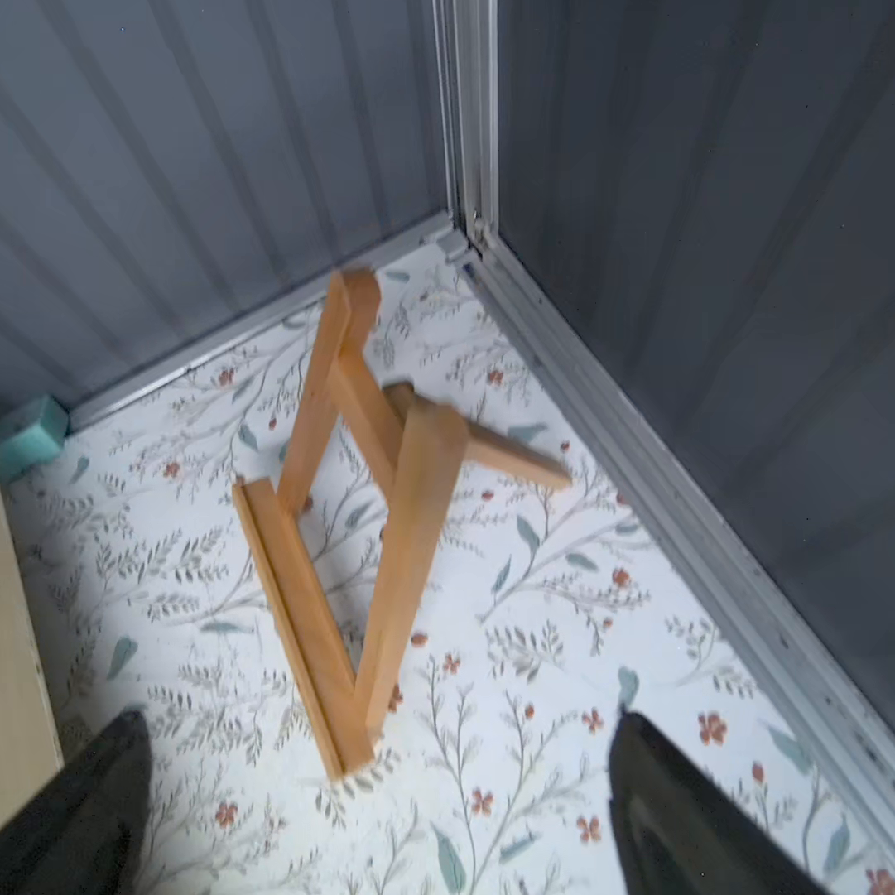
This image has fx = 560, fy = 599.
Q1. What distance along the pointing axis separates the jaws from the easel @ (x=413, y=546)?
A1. 11.7 cm

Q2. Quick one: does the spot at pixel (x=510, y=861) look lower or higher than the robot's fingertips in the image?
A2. lower

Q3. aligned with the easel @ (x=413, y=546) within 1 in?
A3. no

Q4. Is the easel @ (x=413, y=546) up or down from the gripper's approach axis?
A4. down

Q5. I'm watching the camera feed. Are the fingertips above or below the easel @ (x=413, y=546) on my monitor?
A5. below

